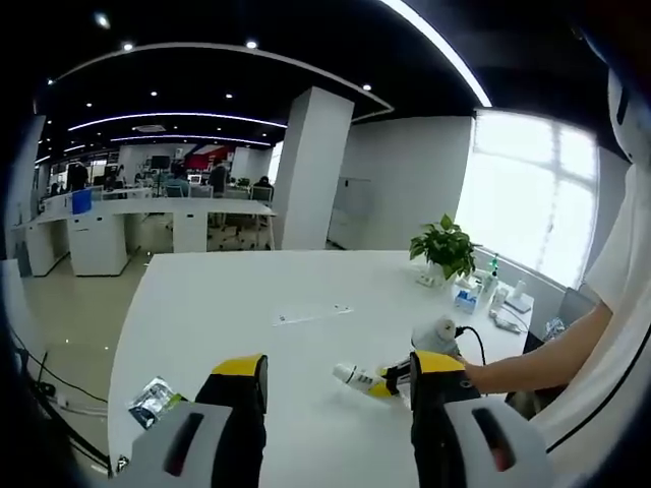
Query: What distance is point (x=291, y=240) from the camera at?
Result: 9.6 ft
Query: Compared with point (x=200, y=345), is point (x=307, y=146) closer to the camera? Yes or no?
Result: No
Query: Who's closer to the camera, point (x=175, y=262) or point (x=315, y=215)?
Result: Point (x=175, y=262)
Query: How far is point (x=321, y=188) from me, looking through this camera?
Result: 9.4 ft
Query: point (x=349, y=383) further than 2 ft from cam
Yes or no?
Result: No
